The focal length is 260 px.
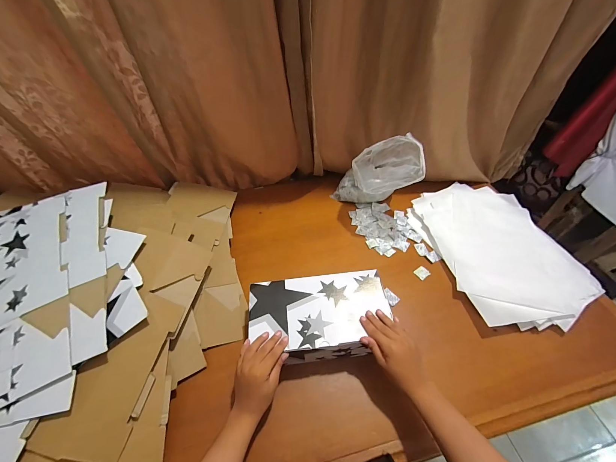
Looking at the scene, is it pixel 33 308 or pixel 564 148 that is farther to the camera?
pixel 564 148

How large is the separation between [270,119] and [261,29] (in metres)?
0.193

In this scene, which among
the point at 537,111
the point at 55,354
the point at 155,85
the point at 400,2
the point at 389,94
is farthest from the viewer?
the point at 537,111

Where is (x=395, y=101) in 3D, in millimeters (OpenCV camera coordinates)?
(221, -324, 661)

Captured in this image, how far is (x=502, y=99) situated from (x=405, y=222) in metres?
0.395

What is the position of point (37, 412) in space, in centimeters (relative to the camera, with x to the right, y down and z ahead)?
(-42.4, 28.5, 41.1)

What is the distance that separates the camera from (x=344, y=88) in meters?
0.632

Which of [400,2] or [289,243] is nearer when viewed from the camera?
[400,2]

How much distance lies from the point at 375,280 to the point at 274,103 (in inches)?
19.14

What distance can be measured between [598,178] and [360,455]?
40.47 inches

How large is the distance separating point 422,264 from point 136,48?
31.30 inches

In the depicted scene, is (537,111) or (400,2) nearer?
(400,2)

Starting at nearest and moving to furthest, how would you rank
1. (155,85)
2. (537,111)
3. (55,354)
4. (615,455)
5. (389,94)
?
(55,354)
(155,85)
(389,94)
(537,111)
(615,455)

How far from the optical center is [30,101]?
0.555m

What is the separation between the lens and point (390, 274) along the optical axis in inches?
27.28

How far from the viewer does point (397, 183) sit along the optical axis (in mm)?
630

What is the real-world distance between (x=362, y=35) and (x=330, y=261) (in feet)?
1.748

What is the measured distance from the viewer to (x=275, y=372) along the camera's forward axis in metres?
0.460

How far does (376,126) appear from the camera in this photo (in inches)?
28.89

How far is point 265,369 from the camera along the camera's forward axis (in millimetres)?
446

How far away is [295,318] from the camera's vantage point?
1.696ft

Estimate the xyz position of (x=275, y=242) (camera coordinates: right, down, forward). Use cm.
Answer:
(-9.3, 3.4, 75.5)

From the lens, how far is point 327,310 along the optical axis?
0.526 meters
